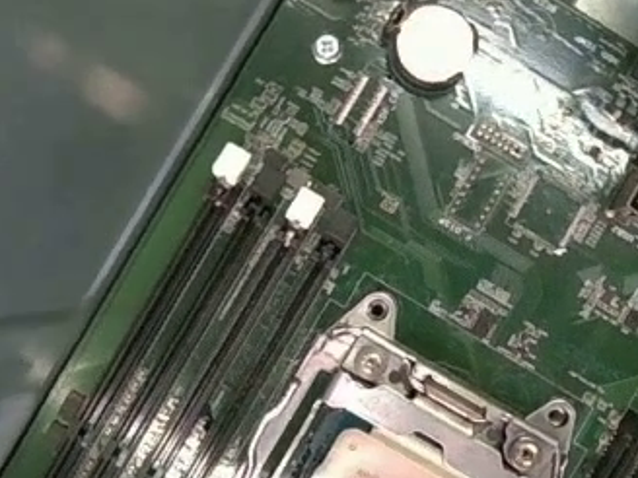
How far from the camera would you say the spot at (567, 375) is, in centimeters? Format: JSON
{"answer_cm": 20.1}
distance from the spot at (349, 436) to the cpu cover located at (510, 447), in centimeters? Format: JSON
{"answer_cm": 4.2}
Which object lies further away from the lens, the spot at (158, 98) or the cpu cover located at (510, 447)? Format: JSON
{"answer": "cpu cover located at (510, 447)"}
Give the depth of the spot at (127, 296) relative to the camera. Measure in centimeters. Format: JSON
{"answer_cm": 20.3}
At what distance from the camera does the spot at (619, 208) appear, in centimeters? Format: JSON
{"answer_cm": 19.6}
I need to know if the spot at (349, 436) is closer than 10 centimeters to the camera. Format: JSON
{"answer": false}
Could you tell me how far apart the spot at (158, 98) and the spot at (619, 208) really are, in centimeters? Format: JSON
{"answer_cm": 11.7}
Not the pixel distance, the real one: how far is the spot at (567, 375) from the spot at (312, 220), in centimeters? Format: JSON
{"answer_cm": 8.0}
